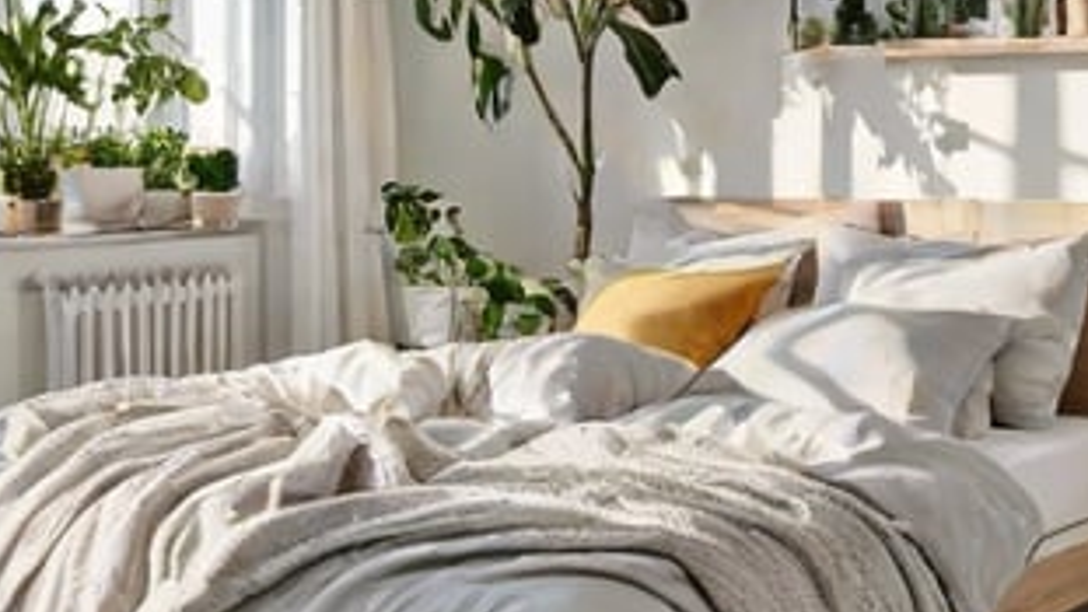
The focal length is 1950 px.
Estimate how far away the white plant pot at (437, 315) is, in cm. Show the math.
Edges: (399, 307), (485, 307)
Physical span ≈ 23.0 cm
Span in pixels = 485 - 399 = 86 px
Depth = focal length * physical span / span in pixels = 1950 * 23.0 / 86 = 521.5 cm
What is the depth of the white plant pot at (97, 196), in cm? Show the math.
Edges: (61, 190), (144, 190)
Physical span ≈ 22.7 cm
Span in pixels = 144 - 61 = 83 px
Depth = focal length * physical span / span in pixels = 1950 * 22.7 / 83 = 533.3 cm
